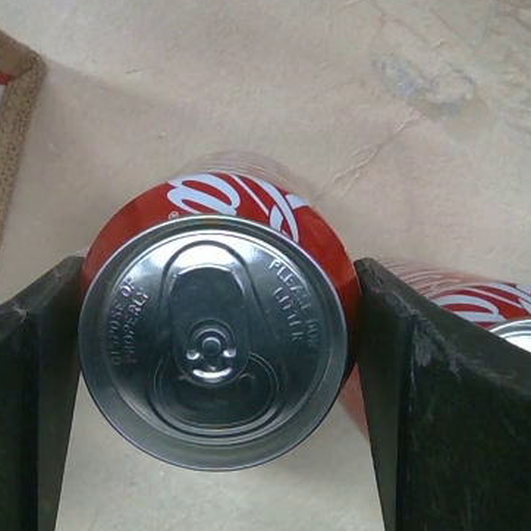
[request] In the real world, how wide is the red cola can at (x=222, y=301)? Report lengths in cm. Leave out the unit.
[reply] 6.2
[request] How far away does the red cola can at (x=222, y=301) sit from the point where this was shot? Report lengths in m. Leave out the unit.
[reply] 0.116
